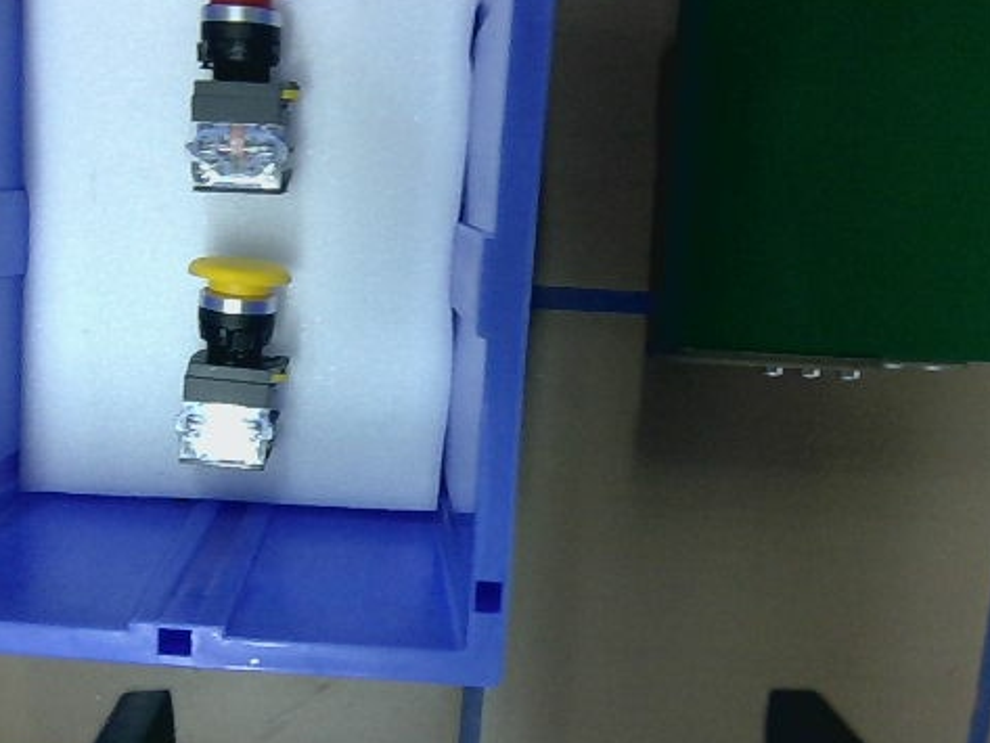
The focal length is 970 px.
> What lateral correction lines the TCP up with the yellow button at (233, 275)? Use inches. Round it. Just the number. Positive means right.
-3
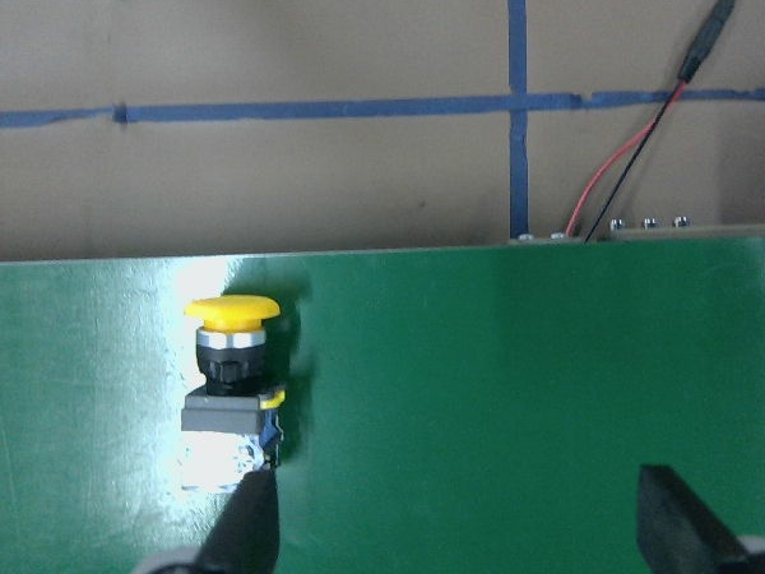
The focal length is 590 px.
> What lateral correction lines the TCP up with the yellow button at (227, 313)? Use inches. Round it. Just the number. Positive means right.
-4
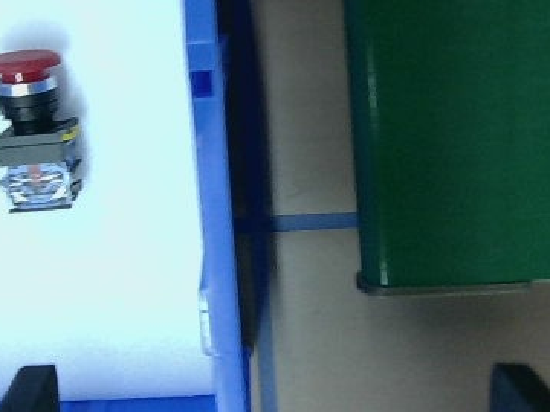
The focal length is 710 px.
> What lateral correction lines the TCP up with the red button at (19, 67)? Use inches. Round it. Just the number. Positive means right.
-4
